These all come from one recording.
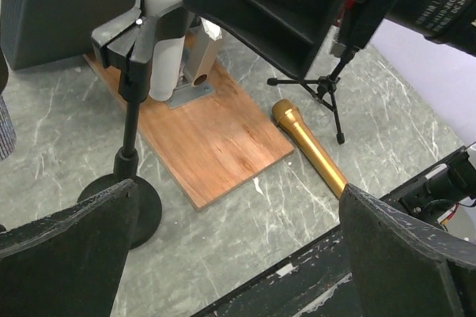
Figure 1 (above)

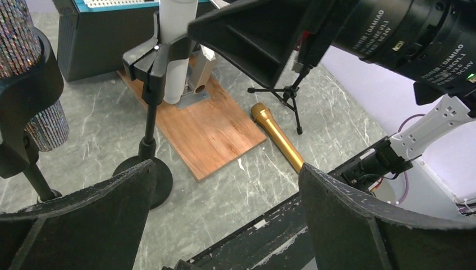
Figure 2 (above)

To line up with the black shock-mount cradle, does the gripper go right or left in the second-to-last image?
left

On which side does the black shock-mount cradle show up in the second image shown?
left

